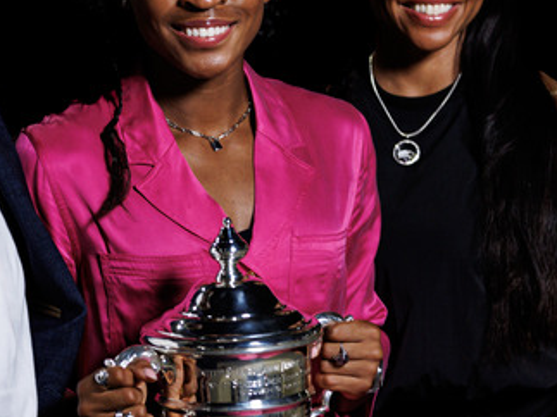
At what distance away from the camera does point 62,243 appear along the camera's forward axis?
98.8 inches

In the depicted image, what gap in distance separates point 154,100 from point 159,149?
0.12 metres

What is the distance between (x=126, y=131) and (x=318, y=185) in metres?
0.37

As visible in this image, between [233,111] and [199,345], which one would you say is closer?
[199,345]

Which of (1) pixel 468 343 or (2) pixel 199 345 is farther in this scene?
(1) pixel 468 343

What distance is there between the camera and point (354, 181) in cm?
269

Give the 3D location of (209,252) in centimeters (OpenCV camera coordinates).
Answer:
(-12, 8, 246)

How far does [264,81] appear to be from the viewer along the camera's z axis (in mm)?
2784

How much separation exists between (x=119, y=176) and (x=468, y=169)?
758 millimetres

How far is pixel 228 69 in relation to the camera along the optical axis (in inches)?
103

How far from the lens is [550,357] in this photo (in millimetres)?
2861

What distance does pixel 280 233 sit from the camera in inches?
101

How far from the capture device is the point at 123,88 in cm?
266

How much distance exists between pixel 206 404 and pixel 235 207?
0.52 meters

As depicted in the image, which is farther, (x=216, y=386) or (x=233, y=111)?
(x=233, y=111)

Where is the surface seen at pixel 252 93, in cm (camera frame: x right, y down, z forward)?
(-5, -22, 271)

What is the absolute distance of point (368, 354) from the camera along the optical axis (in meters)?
2.44

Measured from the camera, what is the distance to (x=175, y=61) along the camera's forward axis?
254 cm

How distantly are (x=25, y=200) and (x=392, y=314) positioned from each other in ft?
2.96

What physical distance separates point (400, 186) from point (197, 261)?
54cm

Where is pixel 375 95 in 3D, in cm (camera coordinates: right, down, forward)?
(20, -24, 299)
